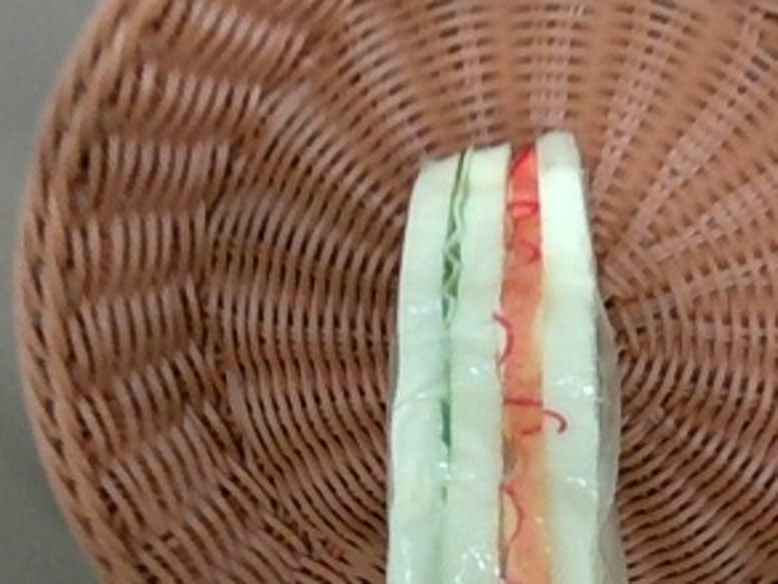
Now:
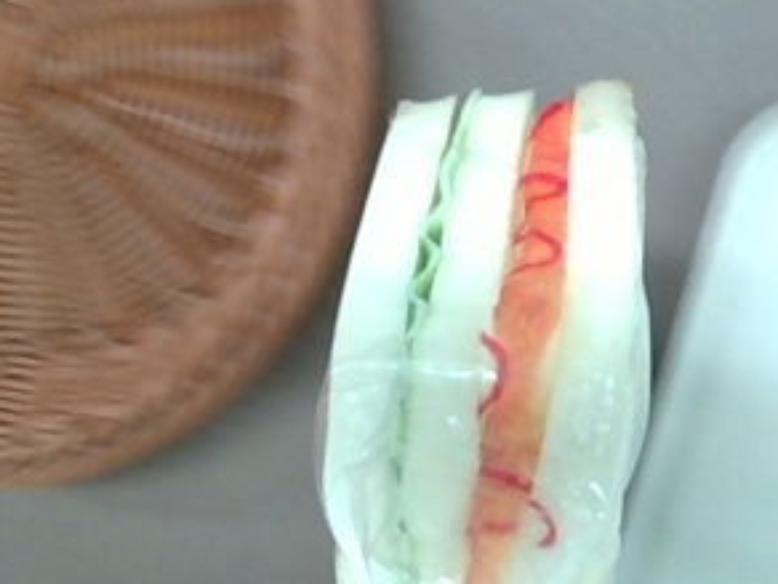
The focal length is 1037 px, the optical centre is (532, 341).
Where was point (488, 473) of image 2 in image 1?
moved
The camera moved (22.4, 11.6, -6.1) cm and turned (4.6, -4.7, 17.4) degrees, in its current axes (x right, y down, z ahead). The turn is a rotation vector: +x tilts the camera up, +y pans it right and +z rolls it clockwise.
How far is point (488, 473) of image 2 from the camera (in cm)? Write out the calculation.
In image 1: it moved, so can't triangulate
Depth by eye: about 14.9 cm
